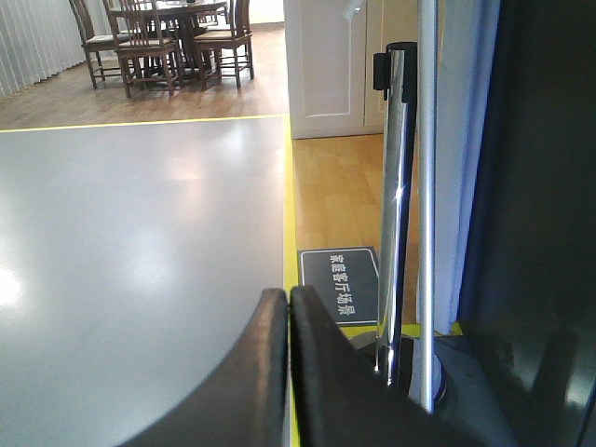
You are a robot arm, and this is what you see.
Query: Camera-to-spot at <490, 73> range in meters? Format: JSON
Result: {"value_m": 1.1}
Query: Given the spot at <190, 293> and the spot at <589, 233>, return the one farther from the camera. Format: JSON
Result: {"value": "spot at <190, 293>"}
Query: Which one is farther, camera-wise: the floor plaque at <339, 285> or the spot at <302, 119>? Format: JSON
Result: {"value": "spot at <302, 119>"}
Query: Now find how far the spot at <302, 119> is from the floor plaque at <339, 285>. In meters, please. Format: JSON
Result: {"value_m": 1.8}
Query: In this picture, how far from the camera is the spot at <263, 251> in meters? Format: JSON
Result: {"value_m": 1.7}
